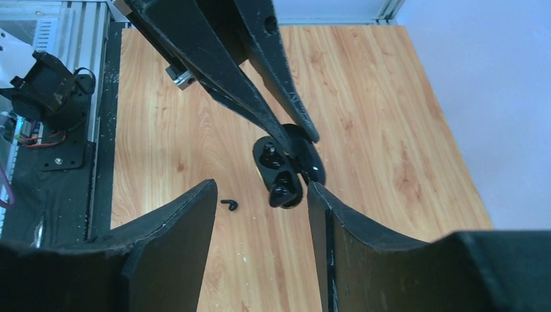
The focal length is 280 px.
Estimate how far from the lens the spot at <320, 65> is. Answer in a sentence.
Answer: The spot at <320, 65> sits 654 millimetres from the camera.
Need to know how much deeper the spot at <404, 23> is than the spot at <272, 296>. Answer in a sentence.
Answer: Depth-wise, the spot at <404, 23> exceeds the spot at <272, 296> by 300 millimetres.
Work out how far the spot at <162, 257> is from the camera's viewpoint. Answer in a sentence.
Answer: The camera depth at the spot at <162, 257> is 80 millimetres.
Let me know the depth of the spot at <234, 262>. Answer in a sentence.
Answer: The spot at <234, 262> has a depth from the camera of 461 millimetres.
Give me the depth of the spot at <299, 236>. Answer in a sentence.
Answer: Seen from the camera, the spot at <299, 236> lies at a depth of 492 millimetres.
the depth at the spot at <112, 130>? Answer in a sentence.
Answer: The spot at <112, 130> is at a depth of 537 millimetres.
